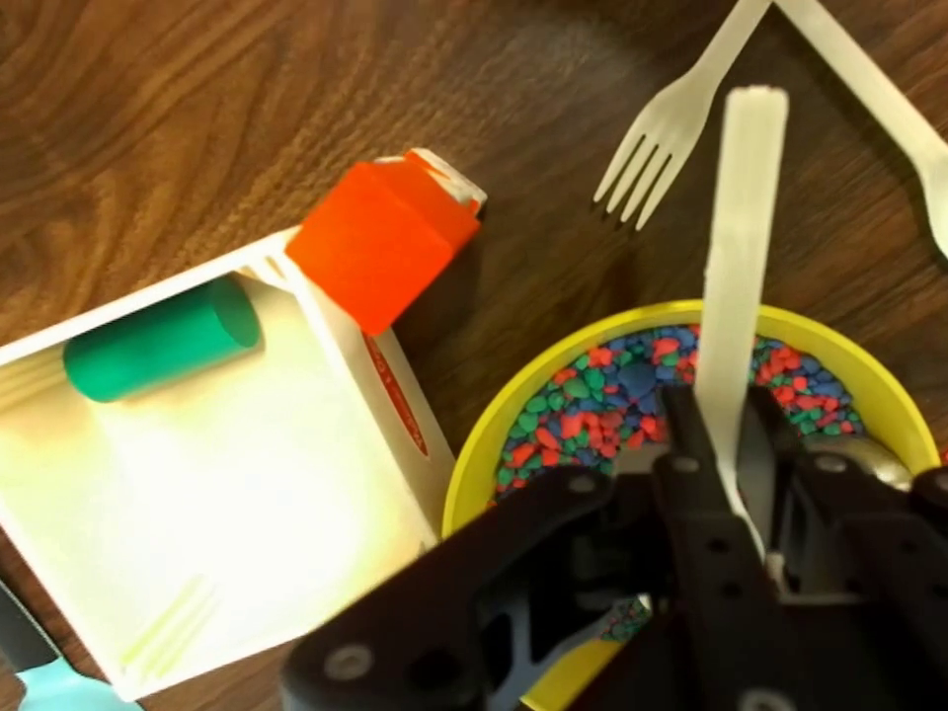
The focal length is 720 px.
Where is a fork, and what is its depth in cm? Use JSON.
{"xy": [667, 129], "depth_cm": 27.1}
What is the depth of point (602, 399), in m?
0.261
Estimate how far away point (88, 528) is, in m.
0.276
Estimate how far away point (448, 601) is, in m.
0.093
